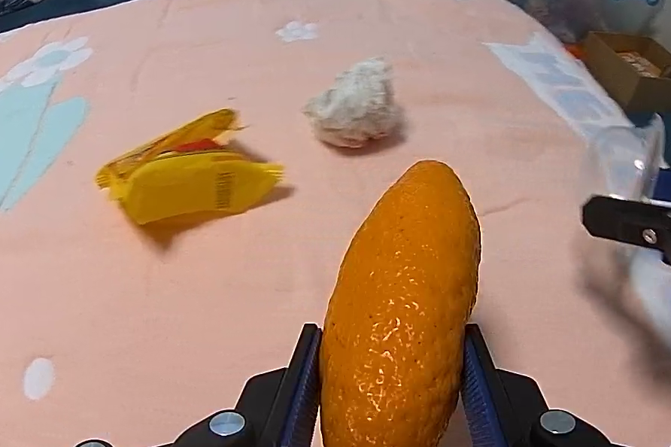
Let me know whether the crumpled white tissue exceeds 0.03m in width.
Yes.
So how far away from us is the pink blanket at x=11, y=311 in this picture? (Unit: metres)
0.189
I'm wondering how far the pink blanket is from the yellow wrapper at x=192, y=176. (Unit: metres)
0.133
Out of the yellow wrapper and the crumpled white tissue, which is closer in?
yellow wrapper
